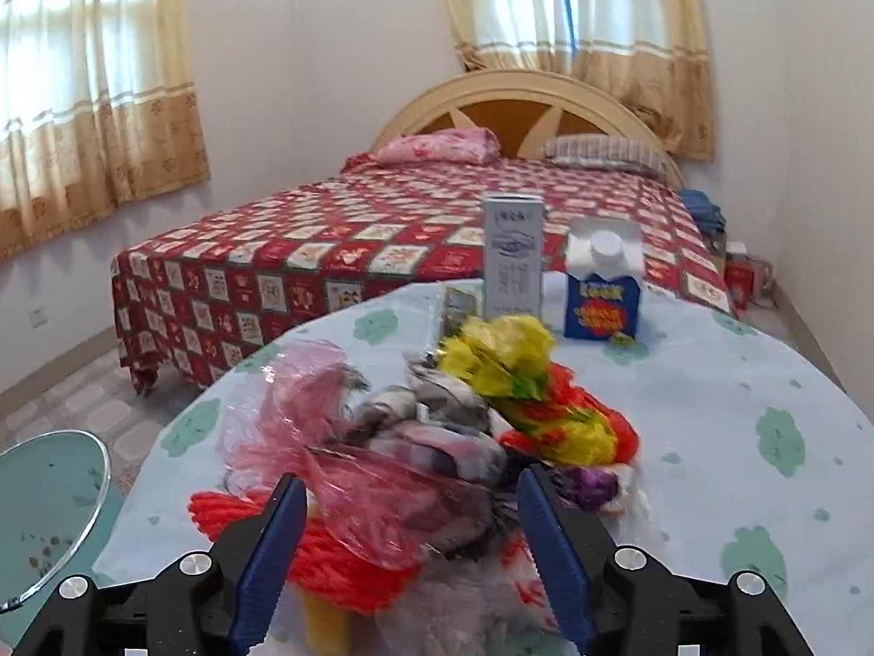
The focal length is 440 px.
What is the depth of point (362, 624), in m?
0.180
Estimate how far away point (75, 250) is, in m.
1.704
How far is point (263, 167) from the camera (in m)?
2.639
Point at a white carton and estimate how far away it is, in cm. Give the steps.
Position in the image: (514, 218)
Edges: (484, 256), (542, 256)
Apparent size = 542 - 484 = 58 px
True size: about 5.3 cm
Depth = focal length * true size / apparent size = 440 * 5.3 / 58 = 40.2 cm
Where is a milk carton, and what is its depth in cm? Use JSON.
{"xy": [605, 250], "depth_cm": 34.7}
